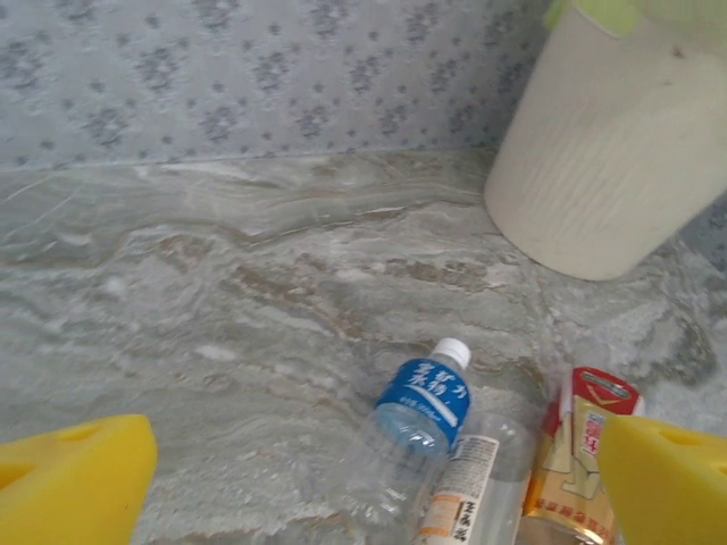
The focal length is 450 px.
- The camera defines the axes x right, y down, z forward. What's the position of the bottle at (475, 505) relative to it in centimeters?
= (6.7, 14.7, 27.9)
